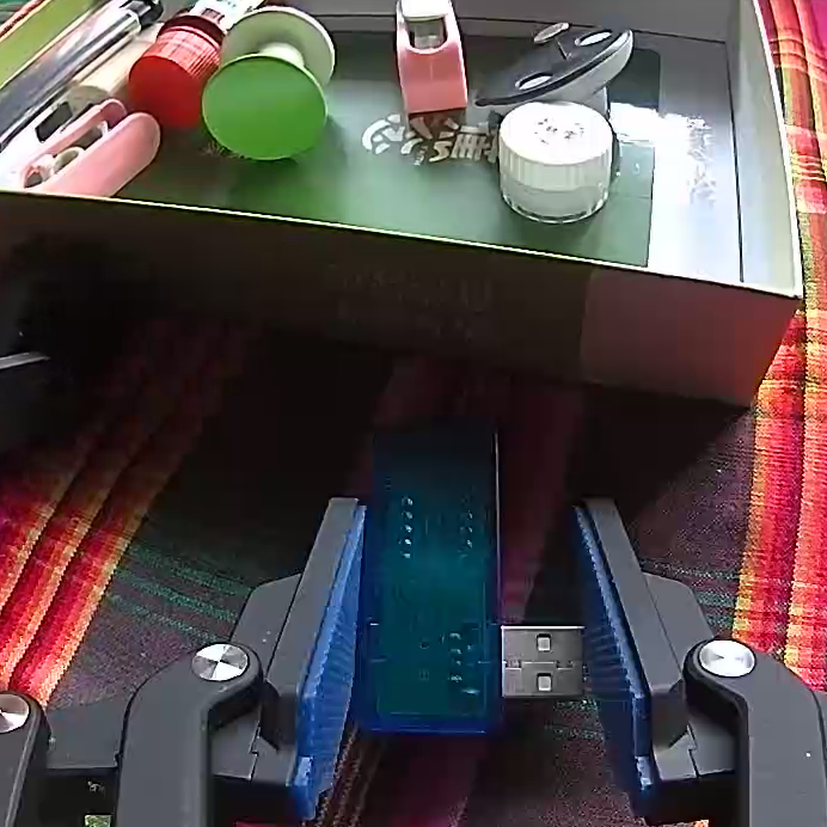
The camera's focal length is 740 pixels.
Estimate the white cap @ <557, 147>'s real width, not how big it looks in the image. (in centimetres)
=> 2.7 cm
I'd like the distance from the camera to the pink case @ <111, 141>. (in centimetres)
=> 18.4 cm
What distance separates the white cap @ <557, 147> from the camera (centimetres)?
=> 16.6 cm
